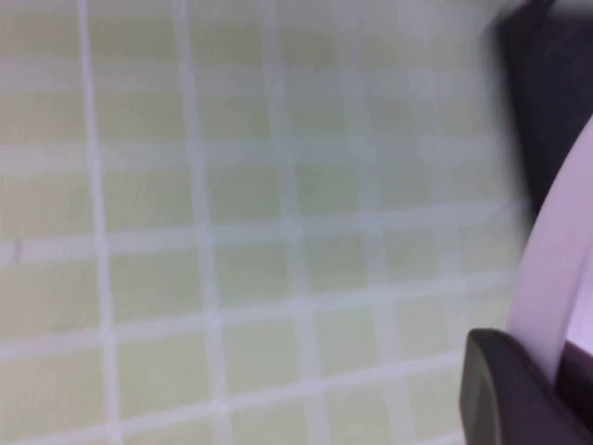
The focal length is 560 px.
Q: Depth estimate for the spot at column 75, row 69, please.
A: 32.3 cm
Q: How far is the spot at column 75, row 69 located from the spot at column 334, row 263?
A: 18.9 cm
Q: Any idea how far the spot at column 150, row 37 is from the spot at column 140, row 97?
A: 3.9 cm
